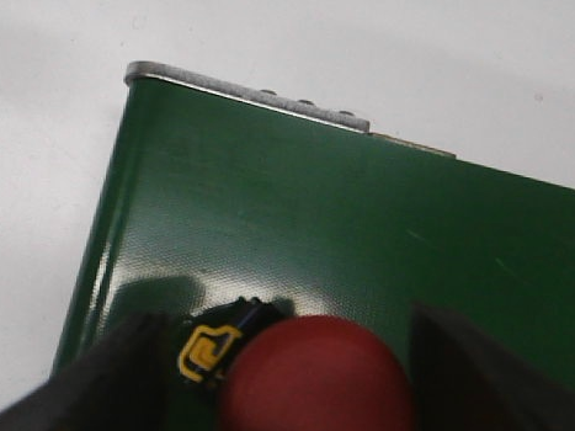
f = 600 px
shallower of the spot at (22, 402) and the spot at (317, 287) = the spot at (22, 402)
further back: the spot at (159, 80) or the spot at (11, 164) = the spot at (11, 164)
direct distance the spot at (317, 287)–the spot at (319, 219) = 0.02 m
the spot at (319, 219) camera depth = 0.20 m
camera depth of the spot at (473, 281) = 0.20 m
the spot at (574, 265) z distance from camera = 0.21 m
